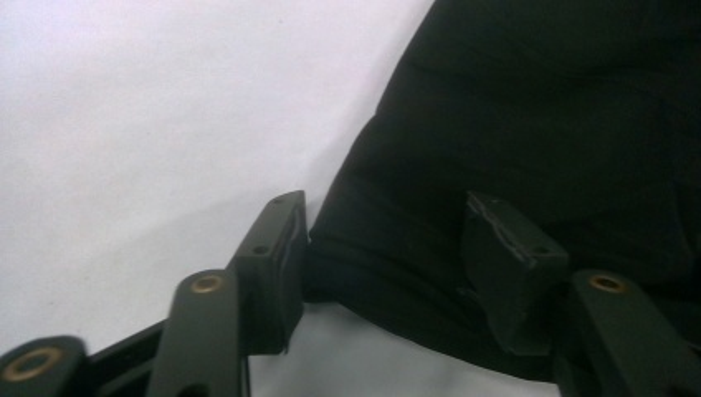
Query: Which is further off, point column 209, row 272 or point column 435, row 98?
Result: Point column 435, row 98
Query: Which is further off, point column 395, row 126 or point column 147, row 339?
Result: Point column 395, row 126
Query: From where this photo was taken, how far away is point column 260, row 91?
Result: 12.2cm
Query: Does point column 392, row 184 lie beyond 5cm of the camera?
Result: Yes
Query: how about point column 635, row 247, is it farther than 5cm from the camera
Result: Yes
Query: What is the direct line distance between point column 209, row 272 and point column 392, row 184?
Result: 5.7cm
